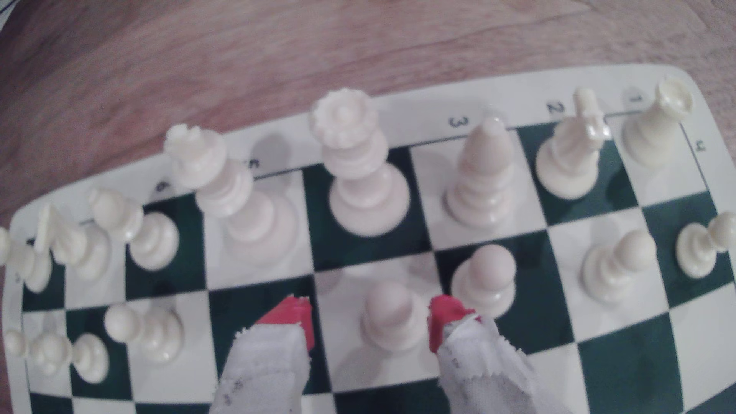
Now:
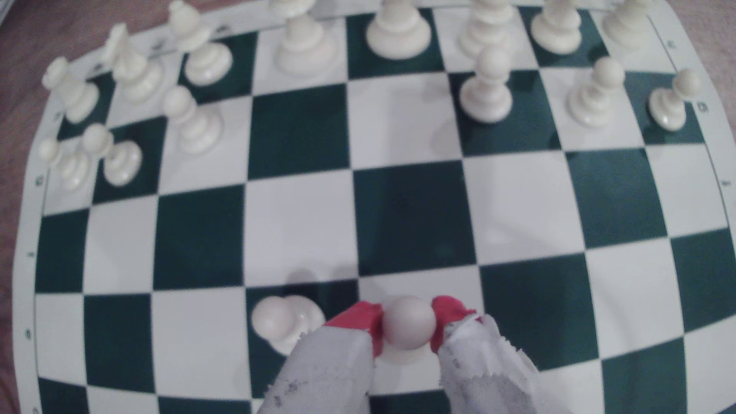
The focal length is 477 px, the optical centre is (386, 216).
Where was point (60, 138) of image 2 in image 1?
[25, 309]
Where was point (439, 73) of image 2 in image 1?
[425, 253]
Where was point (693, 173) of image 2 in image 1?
[718, 324]
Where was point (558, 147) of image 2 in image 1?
[570, 339]
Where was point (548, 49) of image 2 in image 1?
[558, 195]
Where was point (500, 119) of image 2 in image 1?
[501, 315]
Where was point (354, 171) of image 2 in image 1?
[333, 393]
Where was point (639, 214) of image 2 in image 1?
[654, 394]
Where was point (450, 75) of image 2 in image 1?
[437, 255]
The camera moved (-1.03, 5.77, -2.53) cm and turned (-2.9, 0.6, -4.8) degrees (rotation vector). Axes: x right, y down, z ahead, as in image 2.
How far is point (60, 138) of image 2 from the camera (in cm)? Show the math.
Match in image 1: (25, 309)
Lens distortion: too large to triangulate
Depth ≈ 17.0 cm
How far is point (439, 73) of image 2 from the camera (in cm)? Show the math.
Match in image 1: (425, 253)
Lens distortion: too large to triangulate
Depth ≈ 16.8 cm
